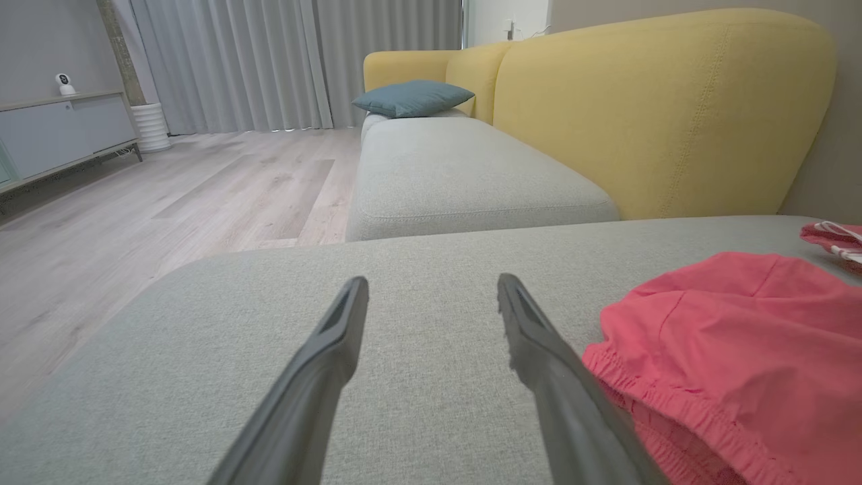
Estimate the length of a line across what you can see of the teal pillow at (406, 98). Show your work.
Actual size ≈ 65.1 cm
Edges: (353, 101), (473, 95)
Size in pixels = sqrt((473 - 353)^2 + (101 - 95)^2) = 120 px
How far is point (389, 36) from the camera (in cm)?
319.1
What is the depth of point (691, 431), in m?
0.17
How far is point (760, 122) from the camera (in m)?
0.54
